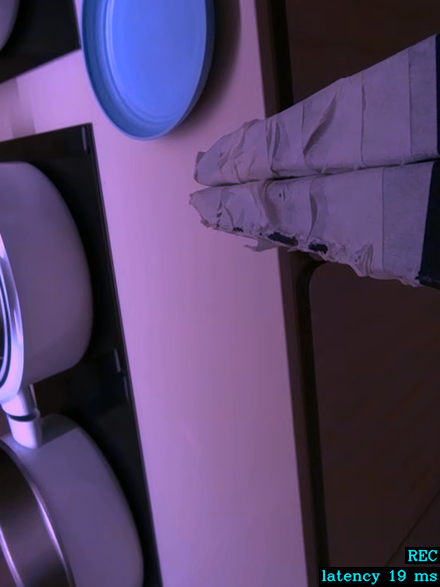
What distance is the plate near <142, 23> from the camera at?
44.0 cm

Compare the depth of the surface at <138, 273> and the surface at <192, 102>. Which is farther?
the surface at <138, 273>

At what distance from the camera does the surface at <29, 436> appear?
74.1 cm

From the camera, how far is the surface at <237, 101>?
39.2 cm

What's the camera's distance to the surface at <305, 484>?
48.8 cm

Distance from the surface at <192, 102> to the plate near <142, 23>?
11.5 cm

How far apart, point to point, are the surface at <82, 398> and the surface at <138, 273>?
30.4 cm

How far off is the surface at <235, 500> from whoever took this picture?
56.8 cm

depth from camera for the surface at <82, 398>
79.0 cm

